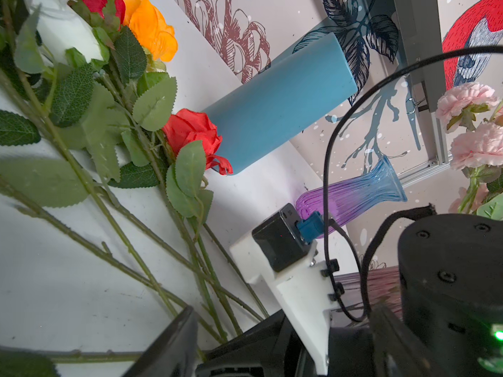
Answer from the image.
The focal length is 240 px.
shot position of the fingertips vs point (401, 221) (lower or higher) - Lower
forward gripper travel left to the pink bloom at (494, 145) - 20.1 cm
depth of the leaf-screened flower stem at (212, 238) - 28.1 cm
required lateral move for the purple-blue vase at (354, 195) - Right
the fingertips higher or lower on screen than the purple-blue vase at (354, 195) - Lower
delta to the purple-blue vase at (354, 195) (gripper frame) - 15.6 cm right / 16.8 cm down / 37.4 cm forward
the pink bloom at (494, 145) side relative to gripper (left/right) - Right
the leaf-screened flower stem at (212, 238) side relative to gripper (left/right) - Left
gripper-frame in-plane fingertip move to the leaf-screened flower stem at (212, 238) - 8.0 cm left / 9.6 cm down
